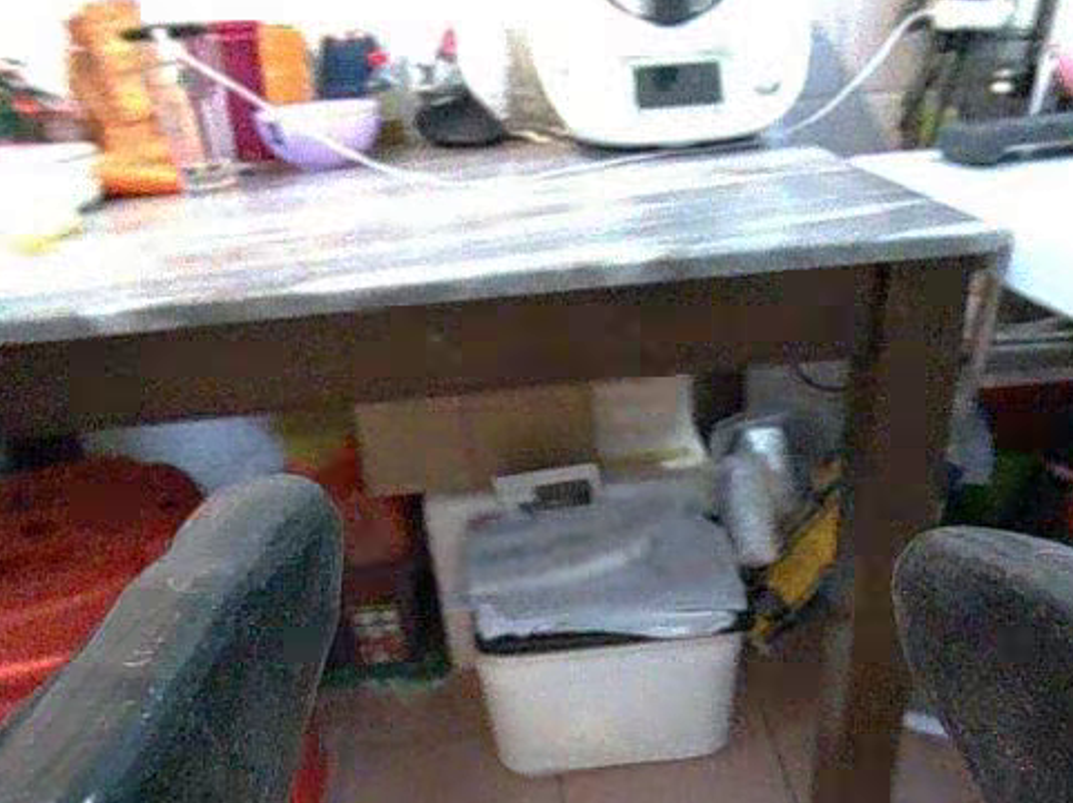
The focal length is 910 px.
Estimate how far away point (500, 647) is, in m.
1.013
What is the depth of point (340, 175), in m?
0.963
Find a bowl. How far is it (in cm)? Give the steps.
Position in the image: (349, 121)
Endpoints: (263, 139), (377, 130)
Size in the image = √((377 - 263)² + (139 - 130)²) = 114 px
Real size ≈ 12.3 cm
Depth = focal length · real size / size in the image = 910 · 12.3 / 114 = 98.2 cm
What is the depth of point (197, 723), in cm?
6.6
